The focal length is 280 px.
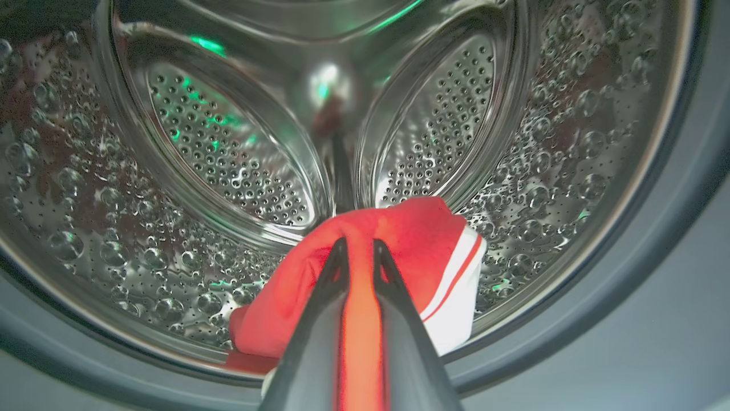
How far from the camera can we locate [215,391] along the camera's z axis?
15.4 centimetres

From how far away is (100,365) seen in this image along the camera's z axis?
135mm

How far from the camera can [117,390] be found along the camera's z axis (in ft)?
0.433

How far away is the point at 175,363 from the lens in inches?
6.28
